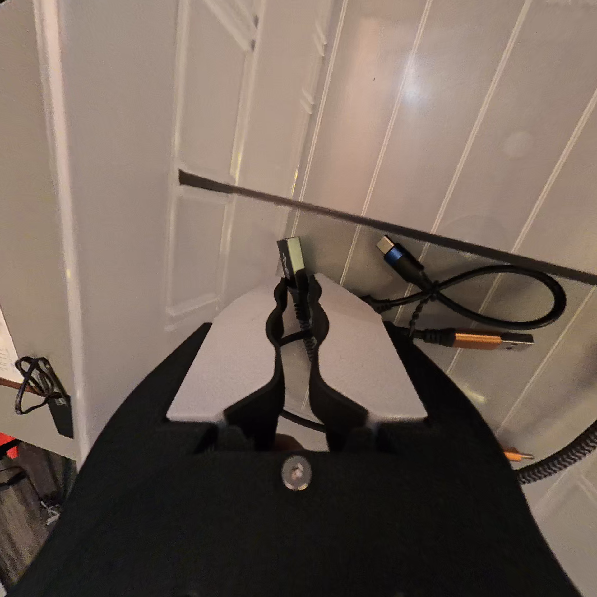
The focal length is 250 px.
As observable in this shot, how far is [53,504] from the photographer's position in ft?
7.518

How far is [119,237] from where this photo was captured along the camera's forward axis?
0.069 m

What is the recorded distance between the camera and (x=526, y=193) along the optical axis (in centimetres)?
10.7

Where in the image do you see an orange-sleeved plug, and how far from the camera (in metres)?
(484,340), 0.115 metres

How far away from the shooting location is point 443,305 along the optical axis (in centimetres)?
12.8

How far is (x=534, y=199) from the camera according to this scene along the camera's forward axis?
106 millimetres

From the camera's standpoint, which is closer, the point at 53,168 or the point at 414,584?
the point at 414,584

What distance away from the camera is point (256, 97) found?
95mm

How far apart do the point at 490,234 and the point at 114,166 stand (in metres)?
0.142

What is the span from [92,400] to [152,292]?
0.038 meters

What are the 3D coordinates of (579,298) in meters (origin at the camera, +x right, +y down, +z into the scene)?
(0.123, 0.000, 0.109)

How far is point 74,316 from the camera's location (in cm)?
6.7

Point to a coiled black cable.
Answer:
(35, 384)

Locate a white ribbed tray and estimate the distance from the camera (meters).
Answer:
(420, 129), 0.113 meters

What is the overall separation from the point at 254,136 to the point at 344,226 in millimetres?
59

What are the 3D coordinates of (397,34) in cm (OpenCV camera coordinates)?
(4.2, -11.3, 10.7)

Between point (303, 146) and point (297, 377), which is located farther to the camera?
point (297, 377)

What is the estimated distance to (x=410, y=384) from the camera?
70 millimetres

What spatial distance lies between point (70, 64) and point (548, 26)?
15.4 cm

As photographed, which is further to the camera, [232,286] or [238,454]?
[232,286]

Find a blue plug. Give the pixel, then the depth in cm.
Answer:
[395,258], 12.1 cm
